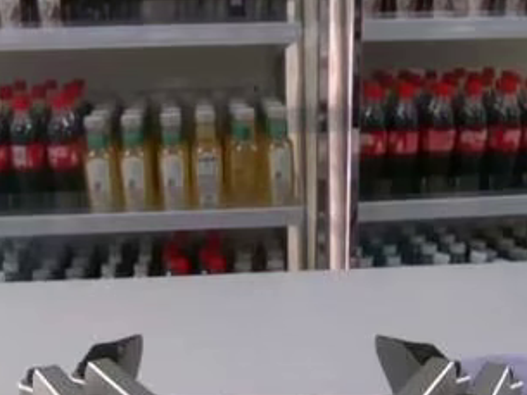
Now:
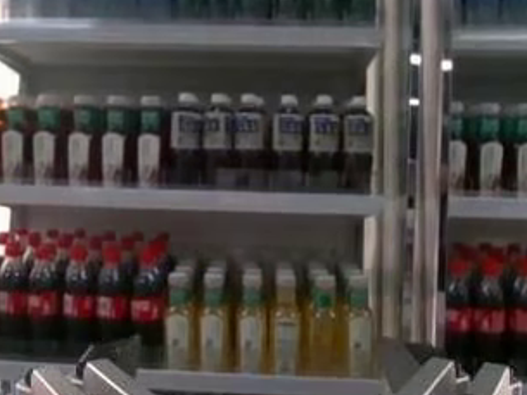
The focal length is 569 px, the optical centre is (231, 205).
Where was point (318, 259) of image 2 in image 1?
[238, 92]
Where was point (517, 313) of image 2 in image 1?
[430, 133]
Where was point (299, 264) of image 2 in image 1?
[219, 100]
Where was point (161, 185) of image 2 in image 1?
[65, 22]
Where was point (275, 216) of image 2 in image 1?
[194, 55]
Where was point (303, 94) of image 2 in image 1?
out of view
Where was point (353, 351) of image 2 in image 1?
[274, 180]
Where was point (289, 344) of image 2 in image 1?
[211, 178]
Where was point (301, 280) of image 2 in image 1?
[221, 115]
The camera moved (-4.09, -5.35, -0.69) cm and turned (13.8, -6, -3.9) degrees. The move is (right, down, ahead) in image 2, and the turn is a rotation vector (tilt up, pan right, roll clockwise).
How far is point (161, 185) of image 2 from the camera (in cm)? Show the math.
Match in image 1: (65, 22)
Lens distortion: small
Corrected for the turn = (65, 22) rotated by (-13.8, 6, 3.9) degrees = (142, 159)
Parallax in y = 159 - 185 = -26 px
Pixels from centre = 159 - 205 = -46 px
Depth = (focal length · move down - pixels from centre · move ahead) / parallax = (569 · (-5.35) - (-46) · (-0.69)) / (-26) = (-3044.15 - 31.74) / (-26) = -3075.89 / (-26) = 118.3 cm
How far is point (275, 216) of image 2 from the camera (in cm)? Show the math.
Match in image 1: (194, 55)
Lens distortion: small
Corrected for the turn = (194, 55) rotated by (-13.8, 6, 3.9) degrees = (259, 195)
Parallax in y = 195 - 216 = -21 px
Pixels from centre = 195 - 205 = -10 px
Depth = (focal length · move down - pixels from centre · move ahead) / parallax = (569 · (-5.35) - (-10) · (-0.69)) / (-21) = (-3044.15 - 6.9) / (-21) = -3051.05 / (-21) = 145.3 cm
